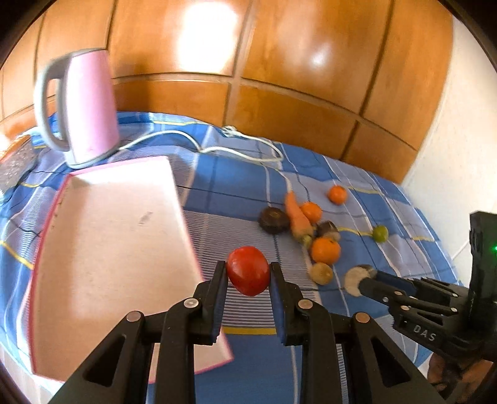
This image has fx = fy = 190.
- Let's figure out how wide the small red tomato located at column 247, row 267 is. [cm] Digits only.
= 2.5
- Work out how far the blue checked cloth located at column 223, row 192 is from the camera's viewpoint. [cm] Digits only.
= 29.9
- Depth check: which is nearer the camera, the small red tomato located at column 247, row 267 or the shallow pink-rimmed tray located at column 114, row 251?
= small red tomato
